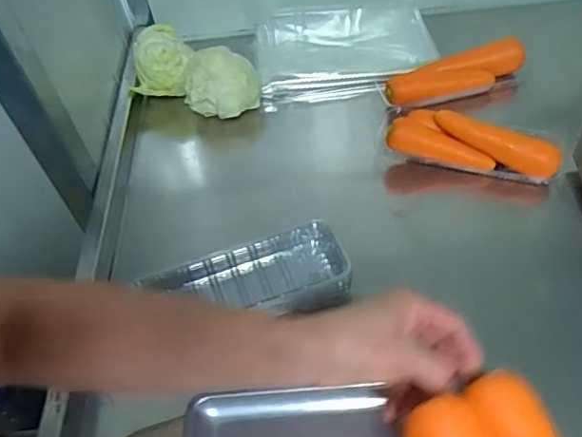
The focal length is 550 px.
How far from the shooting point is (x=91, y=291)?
1.225ft

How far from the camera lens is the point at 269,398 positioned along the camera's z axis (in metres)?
0.437

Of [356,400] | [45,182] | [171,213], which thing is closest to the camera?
[356,400]

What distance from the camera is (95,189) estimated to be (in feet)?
2.376

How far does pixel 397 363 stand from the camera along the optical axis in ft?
1.151

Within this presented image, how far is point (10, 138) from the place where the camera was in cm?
67.8

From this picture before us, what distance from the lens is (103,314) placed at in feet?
1.187

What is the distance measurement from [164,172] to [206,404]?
90.5 cm

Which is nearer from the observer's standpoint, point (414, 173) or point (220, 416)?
point (220, 416)

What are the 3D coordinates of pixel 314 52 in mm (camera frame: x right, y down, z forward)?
(40, -282, 932)

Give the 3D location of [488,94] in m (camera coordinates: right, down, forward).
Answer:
(0.305, -0.192, 0.839)

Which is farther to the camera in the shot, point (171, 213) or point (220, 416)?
point (171, 213)

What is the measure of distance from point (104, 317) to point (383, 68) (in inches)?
26.70

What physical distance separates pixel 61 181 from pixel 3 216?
140 millimetres

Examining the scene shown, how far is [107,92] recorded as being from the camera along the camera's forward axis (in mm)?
842

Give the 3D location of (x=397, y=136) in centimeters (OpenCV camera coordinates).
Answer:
(14.2, -11.0, 72.9)

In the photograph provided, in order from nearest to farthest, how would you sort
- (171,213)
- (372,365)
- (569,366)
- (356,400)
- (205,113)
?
(372,365) < (356,400) < (569,366) < (205,113) < (171,213)

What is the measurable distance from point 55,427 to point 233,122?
0.478m

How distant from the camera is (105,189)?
2.430 feet

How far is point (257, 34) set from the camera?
96.8 cm

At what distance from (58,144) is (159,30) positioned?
0.262 m

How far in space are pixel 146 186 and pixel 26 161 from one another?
0.615 meters

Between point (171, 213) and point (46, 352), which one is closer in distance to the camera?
point (46, 352)
